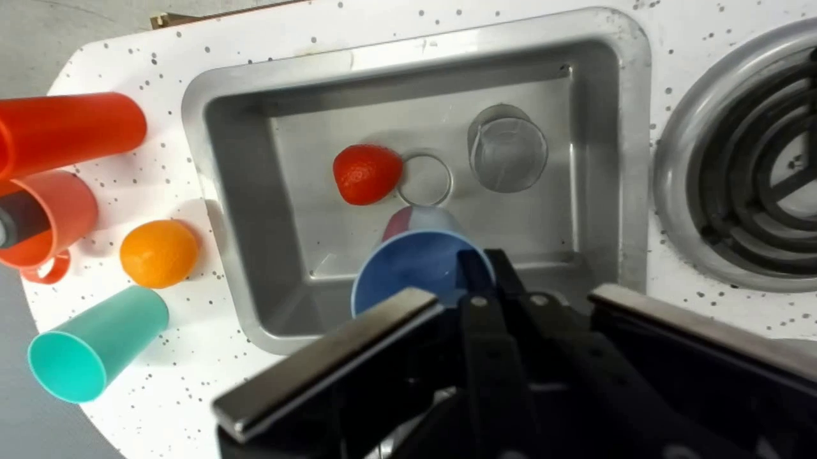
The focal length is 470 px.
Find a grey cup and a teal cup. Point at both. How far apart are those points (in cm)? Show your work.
Grey cup: pixel (508, 153), depth ≈ 25.4 cm
Teal cup: pixel (103, 341), depth ≈ 27.0 cm
Gap across the image ≈ 25.3 cm
Depth gap = 27.0 - 25.4 = 1.6 cm
Total distance = sqrt(gap across the image^2 + depth gap^2) = sqrt(25.3^2 + 1.6^2) = 25.4 cm
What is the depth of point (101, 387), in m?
0.274
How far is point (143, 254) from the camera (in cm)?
26.4
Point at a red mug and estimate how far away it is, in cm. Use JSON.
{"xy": [71, 207], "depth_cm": 28.0}
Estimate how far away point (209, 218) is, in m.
0.290
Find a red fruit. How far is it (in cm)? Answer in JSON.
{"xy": [367, 173], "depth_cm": 30.0}
